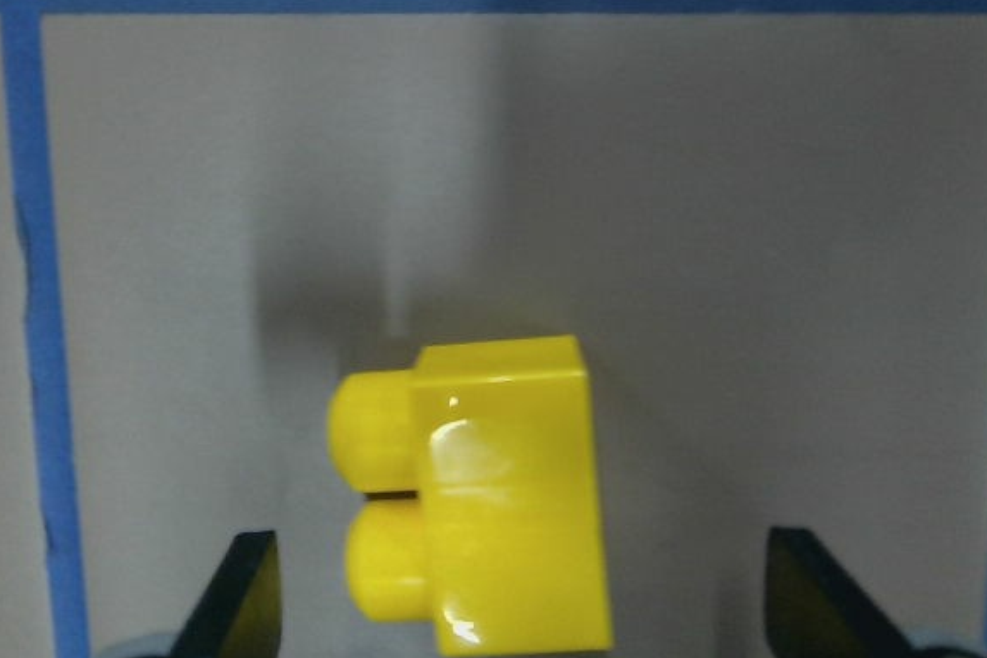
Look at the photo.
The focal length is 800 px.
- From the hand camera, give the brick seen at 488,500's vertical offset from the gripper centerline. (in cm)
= 0.6 up
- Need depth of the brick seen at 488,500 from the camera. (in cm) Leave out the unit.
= 16.3
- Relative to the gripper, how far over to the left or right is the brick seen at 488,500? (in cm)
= 0.8 to the left
